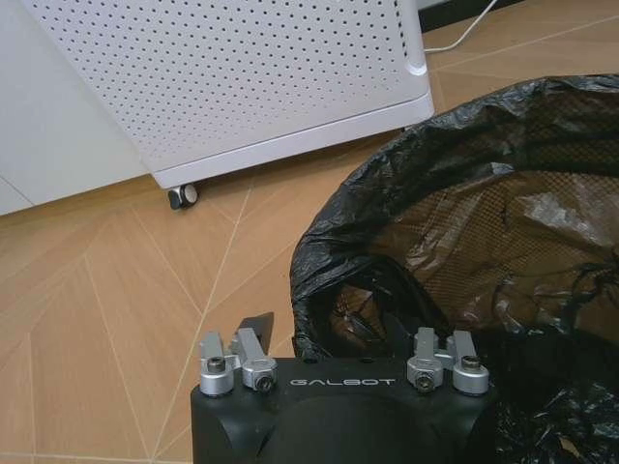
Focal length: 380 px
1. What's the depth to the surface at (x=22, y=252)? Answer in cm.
96.8 centimetres.
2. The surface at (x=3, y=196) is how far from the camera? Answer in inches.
37.2 inches.
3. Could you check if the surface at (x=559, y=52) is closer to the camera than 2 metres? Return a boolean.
True
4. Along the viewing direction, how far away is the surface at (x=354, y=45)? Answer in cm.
54.9 centimetres.
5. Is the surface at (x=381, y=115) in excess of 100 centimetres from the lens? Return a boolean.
False
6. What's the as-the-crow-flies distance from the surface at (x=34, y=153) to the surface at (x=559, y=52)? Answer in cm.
110.5 centimetres.
